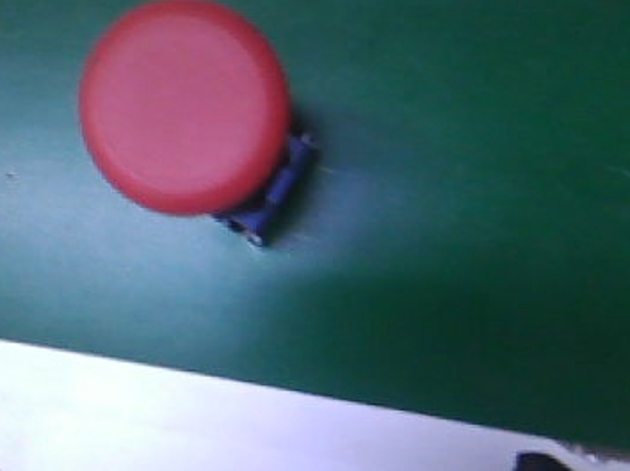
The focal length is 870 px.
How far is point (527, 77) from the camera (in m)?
0.225
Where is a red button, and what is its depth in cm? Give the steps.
Position in the image: (184, 93)
Edges: (80, 106), (289, 106)
Apparent size = 289 - 80 = 209 px
Actual size ≈ 3.6 cm
Distance from the camera = focal length * actual size / apparent size = 870 * 3.6 / 209 = 15.0 cm
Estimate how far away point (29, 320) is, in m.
0.235
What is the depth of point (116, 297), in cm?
23.3
